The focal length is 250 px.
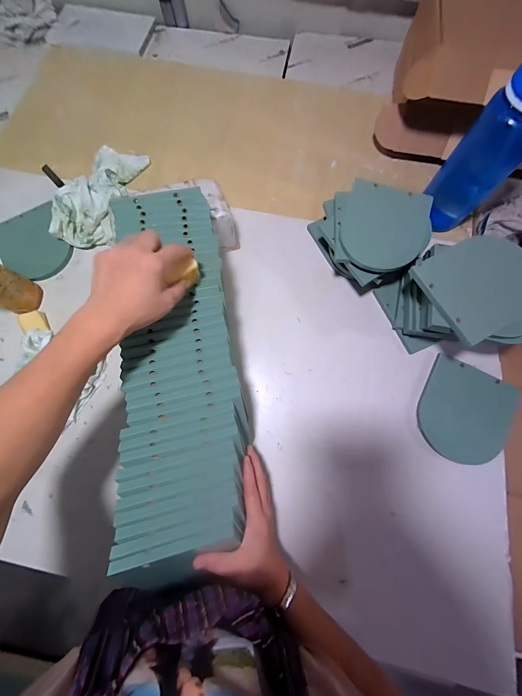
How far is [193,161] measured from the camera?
597 mm

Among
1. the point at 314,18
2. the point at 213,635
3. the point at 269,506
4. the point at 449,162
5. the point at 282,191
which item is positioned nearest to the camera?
the point at 213,635

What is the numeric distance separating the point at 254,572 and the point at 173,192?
554 mm

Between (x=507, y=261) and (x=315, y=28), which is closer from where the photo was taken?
(x=507, y=261)

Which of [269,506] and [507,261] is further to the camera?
[507,261]

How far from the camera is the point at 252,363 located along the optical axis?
476 millimetres

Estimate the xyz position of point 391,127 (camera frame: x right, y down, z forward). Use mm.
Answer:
(300, -507, 564)

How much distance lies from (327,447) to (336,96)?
2.916 ft

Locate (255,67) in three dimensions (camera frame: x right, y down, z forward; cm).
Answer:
(-1.7, -80.9, 70.6)

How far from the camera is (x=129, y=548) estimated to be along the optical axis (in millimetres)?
284

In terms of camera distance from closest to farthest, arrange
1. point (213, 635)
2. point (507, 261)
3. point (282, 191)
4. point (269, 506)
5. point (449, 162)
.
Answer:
point (213, 635)
point (269, 506)
point (507, 261)
point (449, 162)
point (282, 191)

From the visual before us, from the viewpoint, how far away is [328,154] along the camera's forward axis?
0.61m

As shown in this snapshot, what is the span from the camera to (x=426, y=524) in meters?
0.41

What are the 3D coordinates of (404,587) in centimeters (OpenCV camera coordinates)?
(23.0, 38.3, 39.2)

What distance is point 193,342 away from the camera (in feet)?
1.12

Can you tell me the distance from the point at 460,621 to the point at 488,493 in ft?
0.62

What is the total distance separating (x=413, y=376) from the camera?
0.47 m

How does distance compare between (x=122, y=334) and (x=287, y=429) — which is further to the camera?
(x=287, y=429)

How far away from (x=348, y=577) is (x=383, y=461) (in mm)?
191

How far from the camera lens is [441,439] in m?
0.43

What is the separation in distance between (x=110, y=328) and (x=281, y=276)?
1.203 feet

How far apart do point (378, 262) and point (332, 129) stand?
1.404ft

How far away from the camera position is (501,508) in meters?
0.40
